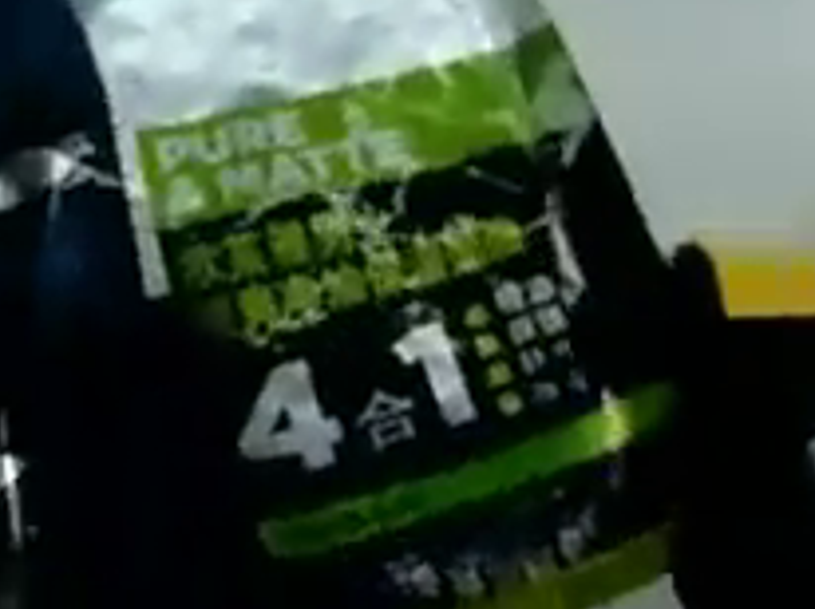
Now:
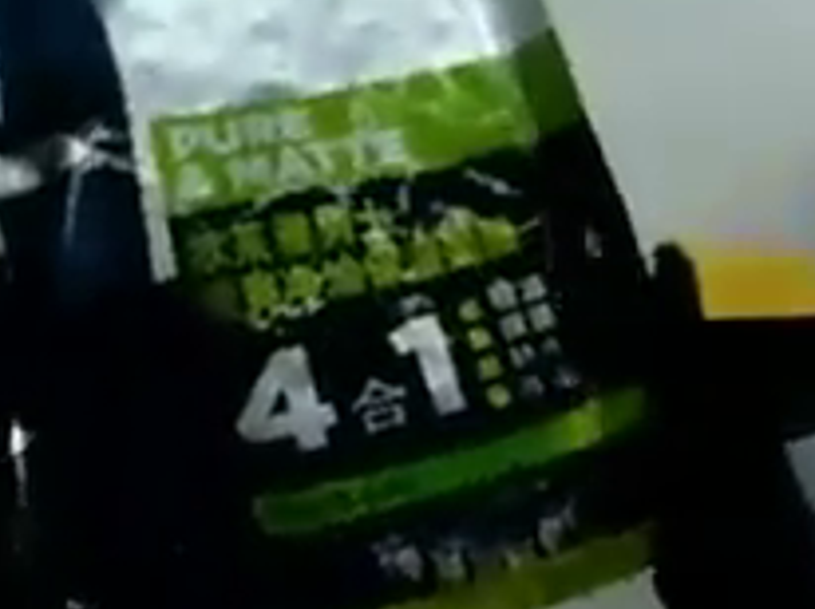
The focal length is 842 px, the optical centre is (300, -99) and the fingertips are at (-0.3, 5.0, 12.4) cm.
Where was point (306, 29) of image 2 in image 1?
[295, 29]
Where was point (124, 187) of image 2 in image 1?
[111, 203]
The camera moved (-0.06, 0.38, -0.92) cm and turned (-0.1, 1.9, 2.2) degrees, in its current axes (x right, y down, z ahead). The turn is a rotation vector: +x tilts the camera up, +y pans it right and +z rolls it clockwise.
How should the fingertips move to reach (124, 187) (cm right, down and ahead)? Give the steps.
Same point in image 1: (111, 203)
Lens distortion: too large to triangulate
Estimated depth ≈ 13.2 cm
Right of the camera ≈ -2.9 cm
Down from the camera ≈ 4.8 cm
Offset = (right, down, depth) − fingertips = (-2.9, 4.8, 13.2) − (-0.3, 5.0, 12.4) = (-2.6, -0.2, 0.8) cm
Between the fingers? maybe
